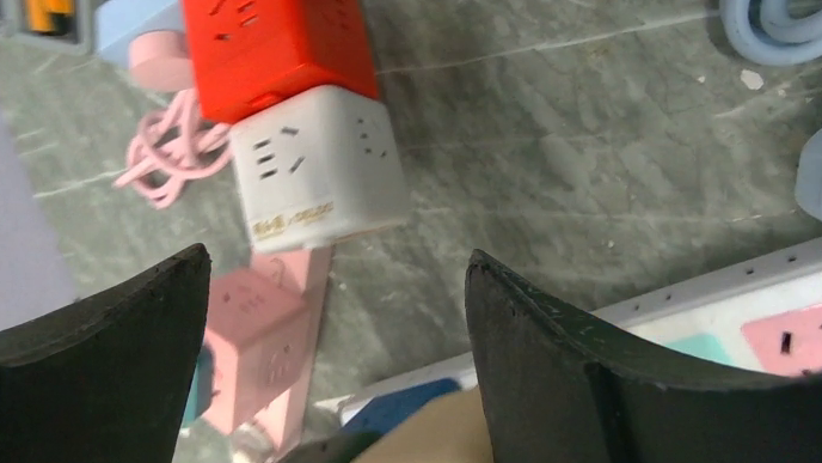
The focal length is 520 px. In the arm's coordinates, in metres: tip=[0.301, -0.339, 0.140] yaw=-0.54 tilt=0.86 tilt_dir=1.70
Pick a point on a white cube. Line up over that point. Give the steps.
White cube: pixel (319, 176)
Going straight down, the gripper lands at: (500, 181)
Offset right in the picture: about -0.038 m
Offset up in the picture: about 0.012 m
Picture right, in the arm's axes = (cos(yaw), sin(yaw)) = (cos(-0.54), sin(-0.54)) = (0.858, -0.514)
Picture up, in the arm's axes = (-sin(yaw), cos(yaw)) = (0.514, 0.858)
Move = offset right * picture right + offset up * picture up = -0.038 * (0.858, -0.514) + 0.012 * (0.514, 0.858) = (-0.026, 0.030) m
New position = tip + move = (0.301, -0.339) + (-0.026, 0.030) = (0.275, -0.309) m
Distance to move = sqrt((-0.026)^2 + 0.030^2) = 0.040 m
Lined up already (within 0.02 m)? 0.040 >= 0.02, so no
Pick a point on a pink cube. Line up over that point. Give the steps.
Pink cube: pixel (252, 351)
Going straight down, the gripper lands at: (500, 181)
Offset right in the picture: about -0.103 m
Offset up in the picture: about -0.096 m
Picture right, in the arm's axes = (cos(yaw), sin(yaw)) = (cos(-0.54), sin(-0.54)) = (0.858, -0.514)
Picture up, in the arm's axes = (-sin(yaw), cos(yaw)) = (0.514, 0.858)
Move = offset right * picture right + offset up * picture up = -0.103 * (0.858, -0.514) + (-0.096) * (0.514, 0.858) = (-0.138, -0.029) m
New position = tip + move = (0.301, -0.339) + (-0.138, -0.029) = (0.163, -0.368) m
Distance to move = sqrt((-0.138)^2 + (-0.029)^2) = 0.141 m
Lined up already (within 0.02 m)? 0.141 >= 0.02, so no
